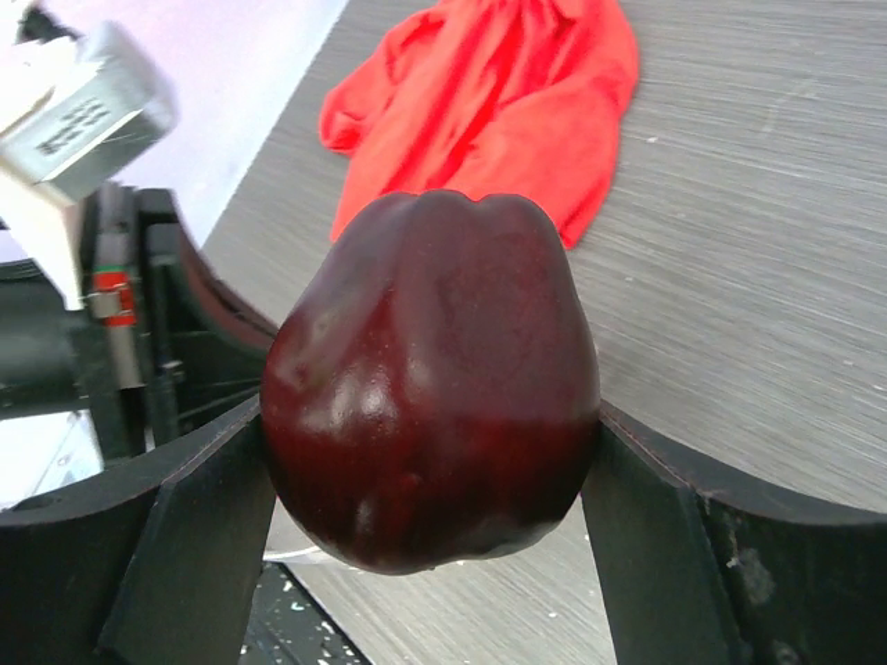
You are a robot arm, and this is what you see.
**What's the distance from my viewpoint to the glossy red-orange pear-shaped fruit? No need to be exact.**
99 mm

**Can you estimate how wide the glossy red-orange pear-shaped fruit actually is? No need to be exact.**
70 mm

